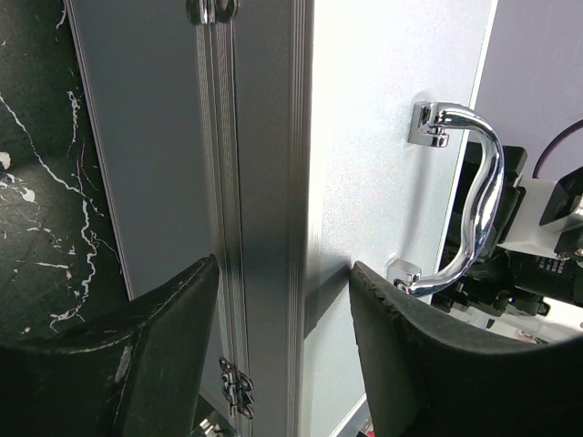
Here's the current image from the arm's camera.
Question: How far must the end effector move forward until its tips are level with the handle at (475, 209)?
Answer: 3.0 cm

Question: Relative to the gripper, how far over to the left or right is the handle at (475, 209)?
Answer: 9.1 cm right

